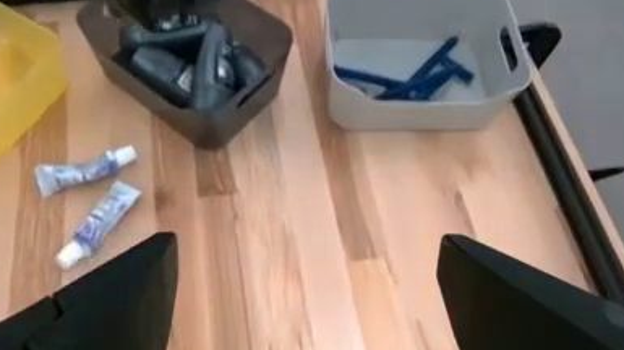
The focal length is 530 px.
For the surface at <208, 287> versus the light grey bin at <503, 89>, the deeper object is the light grey bin at <503, 89>.
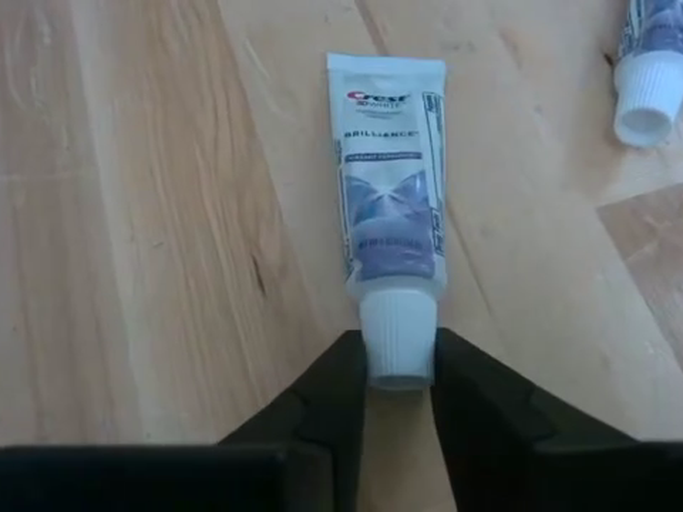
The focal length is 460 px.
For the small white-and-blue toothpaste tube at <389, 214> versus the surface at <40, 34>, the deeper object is the surface at <40, 34>.
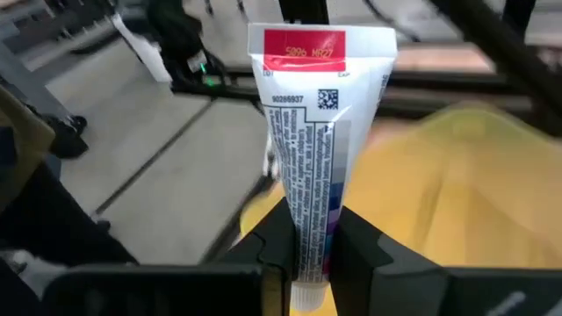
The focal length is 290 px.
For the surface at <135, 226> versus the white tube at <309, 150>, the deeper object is the surface at <135, 226>.
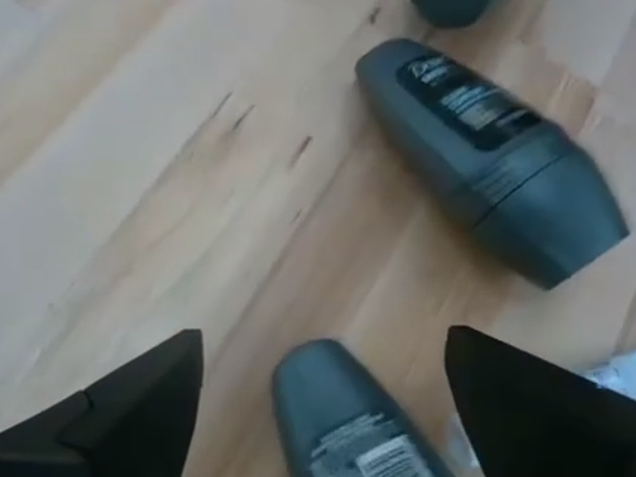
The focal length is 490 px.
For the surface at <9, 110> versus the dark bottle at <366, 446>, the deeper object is the surface at <9, 110>.
